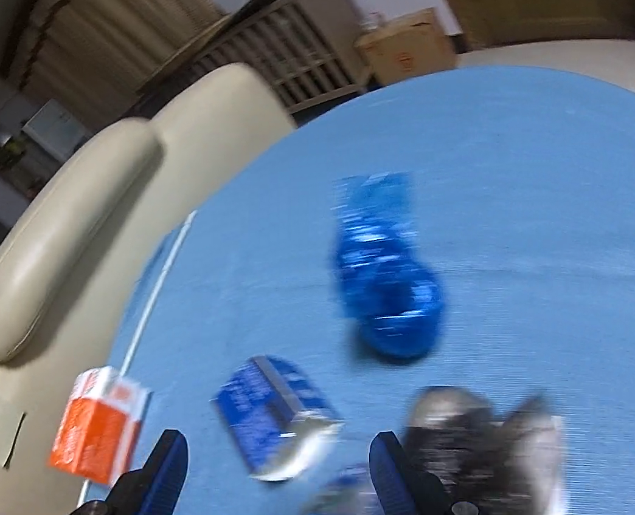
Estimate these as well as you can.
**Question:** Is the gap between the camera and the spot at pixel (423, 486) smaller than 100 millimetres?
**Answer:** Yes.

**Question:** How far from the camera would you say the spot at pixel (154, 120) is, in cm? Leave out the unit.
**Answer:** 73.4

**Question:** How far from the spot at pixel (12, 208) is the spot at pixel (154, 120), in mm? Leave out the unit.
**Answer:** 3827

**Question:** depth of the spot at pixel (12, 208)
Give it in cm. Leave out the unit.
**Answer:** 311.9

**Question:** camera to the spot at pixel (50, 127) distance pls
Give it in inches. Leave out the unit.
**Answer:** 125.3

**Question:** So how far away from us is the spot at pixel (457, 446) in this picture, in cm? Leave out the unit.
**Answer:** 15.9

